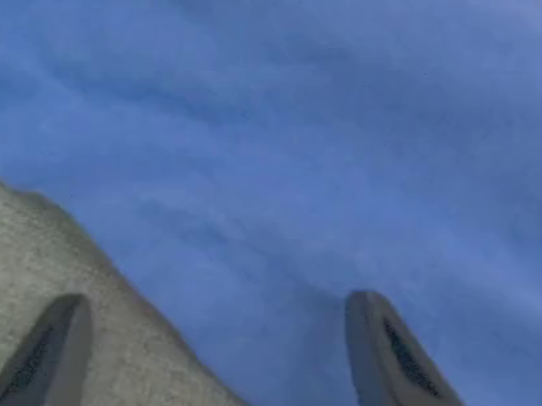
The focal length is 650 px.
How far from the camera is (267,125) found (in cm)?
12.7

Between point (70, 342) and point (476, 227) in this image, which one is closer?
point (70, 342)

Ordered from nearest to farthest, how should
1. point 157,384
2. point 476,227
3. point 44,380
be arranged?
point 44,380 < point 157,384 < point 476,227

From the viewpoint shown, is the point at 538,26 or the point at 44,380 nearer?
the point at 44,380

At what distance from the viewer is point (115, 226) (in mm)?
111

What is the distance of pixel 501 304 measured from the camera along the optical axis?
0.128 metres

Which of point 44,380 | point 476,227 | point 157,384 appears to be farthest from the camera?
point 476,227

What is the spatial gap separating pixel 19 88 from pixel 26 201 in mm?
21

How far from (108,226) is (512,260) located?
8.1 centimetres

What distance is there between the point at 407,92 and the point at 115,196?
0.061m

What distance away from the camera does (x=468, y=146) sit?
0.446 feet

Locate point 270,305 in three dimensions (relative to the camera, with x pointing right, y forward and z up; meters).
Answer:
(0.000, 0.115, -0.018)

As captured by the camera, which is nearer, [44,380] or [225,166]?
[44,380]

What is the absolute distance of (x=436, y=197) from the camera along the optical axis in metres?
0.135

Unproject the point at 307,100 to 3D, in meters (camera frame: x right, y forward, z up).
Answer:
(0.007, 0.128, 0.020)

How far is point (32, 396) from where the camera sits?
8.0 cm

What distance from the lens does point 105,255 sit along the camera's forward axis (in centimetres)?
11.3

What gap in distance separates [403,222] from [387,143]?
1.6 centimetres

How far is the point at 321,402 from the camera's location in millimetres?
112

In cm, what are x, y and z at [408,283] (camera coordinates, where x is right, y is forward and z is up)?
(2.6, 12.4, -1.5)

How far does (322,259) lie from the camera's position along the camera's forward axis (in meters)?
0.119

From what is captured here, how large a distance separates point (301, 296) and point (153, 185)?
34 mm
